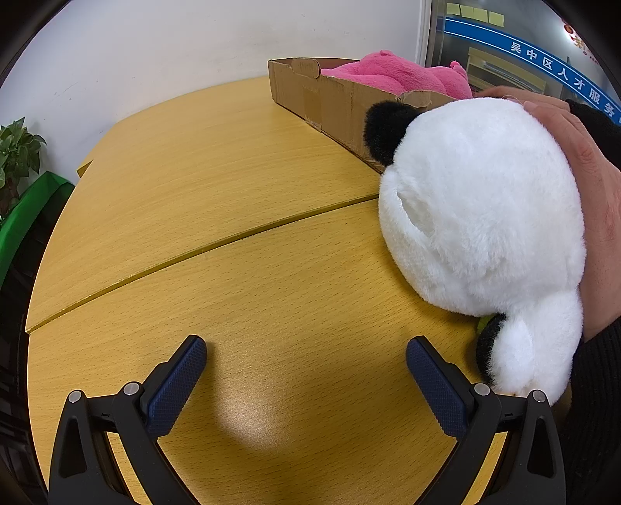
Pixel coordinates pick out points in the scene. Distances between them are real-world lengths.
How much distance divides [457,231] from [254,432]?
5.13 inches

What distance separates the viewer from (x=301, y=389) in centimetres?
10.6

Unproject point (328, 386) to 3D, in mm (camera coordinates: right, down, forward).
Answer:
(11, 59, 107)

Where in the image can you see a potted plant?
(15, 155)

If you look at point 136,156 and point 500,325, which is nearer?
point 500,325

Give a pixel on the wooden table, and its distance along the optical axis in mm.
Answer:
(217, 202), 183 mm

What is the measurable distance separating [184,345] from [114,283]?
0.10 meters

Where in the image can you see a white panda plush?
(481, 217)

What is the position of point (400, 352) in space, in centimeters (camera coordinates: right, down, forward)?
(5.1, 4.6, 11.6)

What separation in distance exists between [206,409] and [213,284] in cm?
7.4

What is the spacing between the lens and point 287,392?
0.10 metres

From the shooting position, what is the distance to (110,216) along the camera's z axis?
0.18 m

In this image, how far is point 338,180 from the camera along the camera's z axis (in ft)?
0.66

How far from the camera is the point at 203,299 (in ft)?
0.44

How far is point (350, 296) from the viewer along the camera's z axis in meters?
0.14

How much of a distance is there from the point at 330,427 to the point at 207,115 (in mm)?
456

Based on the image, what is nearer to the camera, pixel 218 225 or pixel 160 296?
pixel 160 296

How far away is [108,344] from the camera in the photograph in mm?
110

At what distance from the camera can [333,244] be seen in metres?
0.16

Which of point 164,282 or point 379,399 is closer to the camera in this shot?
point 379,399

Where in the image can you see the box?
(330, 105)
